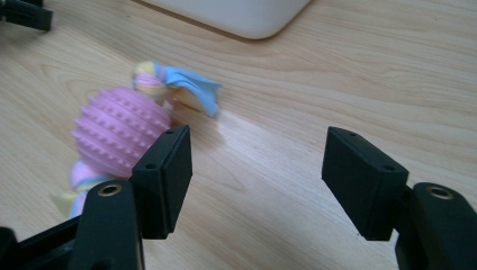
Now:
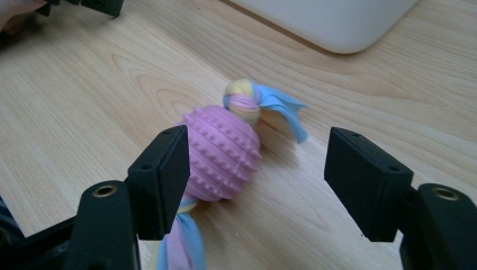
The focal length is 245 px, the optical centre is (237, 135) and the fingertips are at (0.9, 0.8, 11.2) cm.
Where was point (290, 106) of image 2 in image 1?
[202, 84]
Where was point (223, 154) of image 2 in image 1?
[130, 129]
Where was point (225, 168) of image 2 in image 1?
[133, 141]
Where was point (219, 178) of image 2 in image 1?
[129, 151]
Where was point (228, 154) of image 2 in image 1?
[135, 128]
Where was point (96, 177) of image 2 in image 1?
[19, 178]
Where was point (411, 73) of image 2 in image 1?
[318, 49]
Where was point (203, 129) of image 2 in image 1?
[108, 108]
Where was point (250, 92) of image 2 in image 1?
[152, 71]
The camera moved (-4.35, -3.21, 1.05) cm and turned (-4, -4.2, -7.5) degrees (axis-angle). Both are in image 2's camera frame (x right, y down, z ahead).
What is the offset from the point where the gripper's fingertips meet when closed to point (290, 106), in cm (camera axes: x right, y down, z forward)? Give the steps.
Same point in image 1: (202, 84)
Lens distortion: small
Corrected for the turn = (202, 84) rotated by (4, 4.2, 7.5) degrees = (228, 63)
Parallax in x = 228 − 290 = -62 px
Pixels from centre = 228 − 237 = -9 px
Depth = (focal length × move right − pixels from centre × move ahead) / parallax = (245 × (-4.35) − (-9) × 1.05) / (-62) = (-1065.75 − (-9.45)) / (-62) = -1056.3 / (-62) = 17.0 cm
Right of the camera = (x − centre x) × depth / focal length = (290 − 237) × 17.0 / 245 = 3.7 cm
Down from the camera = (y − centre y) × depth / focal length = (106 − 135) × 17.0 / 245 = -2.0 cm
Offset = (right, down, depth) − fingertips = (3.7, -2.0, 17.0) − (0.9, 0.8, 11.2) = (2.8, -2.8, 5.8) cm
Between the fingers? no
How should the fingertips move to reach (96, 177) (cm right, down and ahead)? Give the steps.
Same point in image 1: (19, 178)
Lens distortion: small
Corrected for the turn = (19, 178) rotated by (4, 4.2, 7.5) degrees = (48, 133)
Parallax in x = 48 − 96 = -48 px
Pixels from centre = 48 − 237 = -189 px
Depth = (focal length × move right − pixels from centre × move ahead) / parallax = (245 × (-4.35) − (-189) × 1.05) / (-48) = (-1065.75 − (-198.45)) / (-48) = -867.3 / (-48) = 18.1 cm
Right of the camera = (x − centre x) × depth / focal length = (96 − 237) × 18.1 / 245 = -10.4 cm
Down from the camera = (y − centre y) × depth / focal length = (177 − 135) × 18.1 / 245 = 3.1 cm
Offset = (right, down, depth) − fingertips = (-10.4, 3.1, 18.1) − (0.9, 0.8, 11.2) = (-11.3, 2.3, 6.9) cm
Between the fingers? no
